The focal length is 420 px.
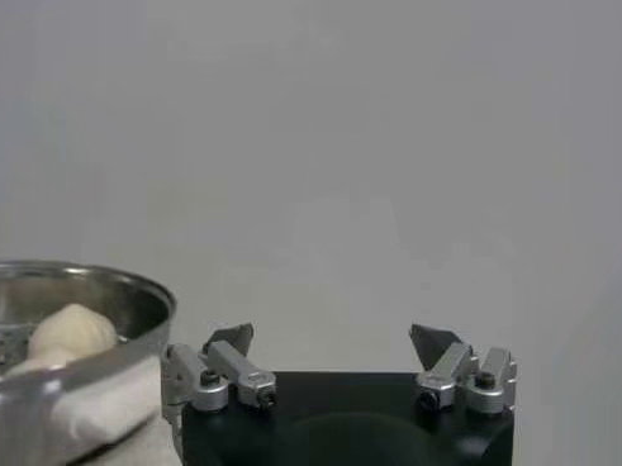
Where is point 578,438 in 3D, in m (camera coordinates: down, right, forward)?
(0.219, 0.284, 0.434)

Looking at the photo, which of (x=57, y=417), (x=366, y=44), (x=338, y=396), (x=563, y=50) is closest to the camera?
(x=338, y=396)

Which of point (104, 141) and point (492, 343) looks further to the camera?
point (104, 141)

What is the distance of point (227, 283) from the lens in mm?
602

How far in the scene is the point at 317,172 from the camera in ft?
1.757

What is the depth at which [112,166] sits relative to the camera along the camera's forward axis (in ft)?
2.232

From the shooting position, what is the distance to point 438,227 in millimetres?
476

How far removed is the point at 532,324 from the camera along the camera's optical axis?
17.46 inches

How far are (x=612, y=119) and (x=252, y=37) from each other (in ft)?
1.435

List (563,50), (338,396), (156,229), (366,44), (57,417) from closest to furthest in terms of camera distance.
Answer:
1. (338,396)
2. (57,417)
3. (563,50)
4. (366,44)
5. (156,229)

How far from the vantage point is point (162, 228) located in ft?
2.117

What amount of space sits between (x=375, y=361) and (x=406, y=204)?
0.656ft

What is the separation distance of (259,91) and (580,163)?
0.394 meters

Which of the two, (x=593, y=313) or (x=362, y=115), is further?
(x=362, y=115)

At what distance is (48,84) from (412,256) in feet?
2.279

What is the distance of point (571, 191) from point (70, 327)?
20.21 inches

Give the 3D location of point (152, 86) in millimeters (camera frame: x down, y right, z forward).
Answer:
(-225, -244, 639)

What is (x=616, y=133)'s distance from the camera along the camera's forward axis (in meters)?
0.400

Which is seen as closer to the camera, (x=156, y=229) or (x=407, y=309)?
(x=407, y=309)

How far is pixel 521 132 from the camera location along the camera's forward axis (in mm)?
434

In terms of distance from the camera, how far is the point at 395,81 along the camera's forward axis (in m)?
0.490

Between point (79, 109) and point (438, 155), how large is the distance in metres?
0.601

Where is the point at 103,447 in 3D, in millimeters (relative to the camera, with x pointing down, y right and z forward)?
(143, -139, 274)
